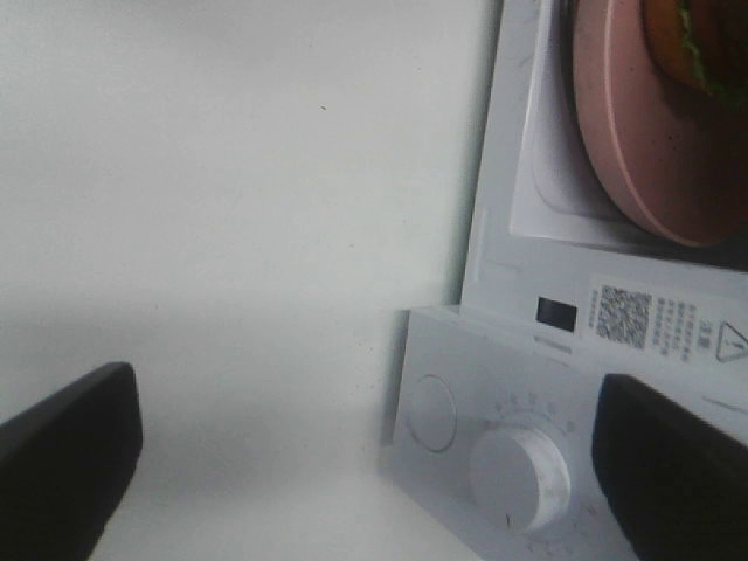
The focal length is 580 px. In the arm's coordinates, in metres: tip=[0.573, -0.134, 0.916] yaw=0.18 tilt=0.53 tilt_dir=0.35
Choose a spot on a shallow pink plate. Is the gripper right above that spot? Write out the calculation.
Shallow pink plate: pixel (666, 146)
Going straight down, the gripper lands at: (181, 245)
Error right in the image: about 0.258 m
Error up in the image: about 0.035 m
Image right, in the arm's axes = (cos(yaw), sin(yaw)) = (cos(0.18), sin(0.18)) = (0.984, 0.179)
Image up, in the arm's axes = (-sin(yaw), cos(yaw)) = (-0.179, 0.984)
Move = error right * image right + error up * image up = 0.258 * (0.984, 0.179) + 0.035 * (-0.179, 0.984) = (0.248, 0.081) m
New position = tip + move = (0.573, -0.134) + (0.248, 0.081) = (0.821, -0.053) m
Length of the move = sqrt(0.248^2 + 0.081^2) = 0.261 m
Lined up (within 0.02 m)? 0.261 >= 0.02, so no
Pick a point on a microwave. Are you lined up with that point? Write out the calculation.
Microwave: pixel (573, 423)
Going straight down, the gripper lands at: (181, 245)
Error right in the image: about 0.110 m
Error up in the image: about -0.056 m
Image right, in the arm's axes = (cos(yaw), sin(yaw)) = (cos(0.18), sin(0.18)) = (0.984, 0.179)
Image up, in the arm's axes = (-sin(yaw), cos(yaw)) = (-0.179, 0.984)
Move = error right * image right + error up * image up = 0.110 * (0.984, 0.179) + (-0.056) * (-0.179, 0.984) = (0.118, -0.035) m
New position = tip + move = (0.573, -0.134) + (0.118, -0.035) = (0.691, -0.169) m
Length of the move = sqrt(0.118^2 + (-0.035)^2) = 0.123 m
Lined up (within 0.02 m)? 0.123 >= 0.02, so no
